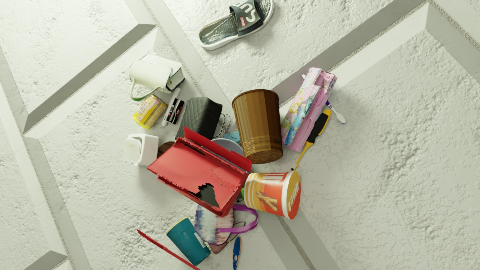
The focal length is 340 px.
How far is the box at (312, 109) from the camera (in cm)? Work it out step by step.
Endpoints: (325, 71), (286, 146)
Physical size ≈ 23.0 cm
Apparent size = √((325 - 286)² + (146 - 71)²) = 85 px
Depth = focal length × physical size / apparent size = 340 × 23.0 / 85 = 92.0 cm
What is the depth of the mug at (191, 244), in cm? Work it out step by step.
Endpoints: (175, 224), (204, 259)
Physical size ≈ 12.8 cm
Apparent size = √((204 - 175)² + (259 - 224)²) = 45 px
Depth = focal length × physical size / apparent size = 340 × 12.8 / 45 = 96.7 cm
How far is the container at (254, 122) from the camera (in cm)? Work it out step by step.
Endpoints: (254, 89), (260, 164)
Physical size ≈ 20.1 cm
Apparent size = √((260 - 254)² + (164 - 89)²) = 75 px
Depth = focal length × physical size / apparent size = 340 × 20.1 / 75 = 91.1 cm
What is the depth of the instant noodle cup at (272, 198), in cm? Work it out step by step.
Endpoints: (243, 195), (300, 195)
Physical size ≈ 15.1 cm
Apparent size = 300 - 243 = 57 px
Depth = focal length × physical size / apparent size = 340 × 15.1 / 57 = 90.1 cm
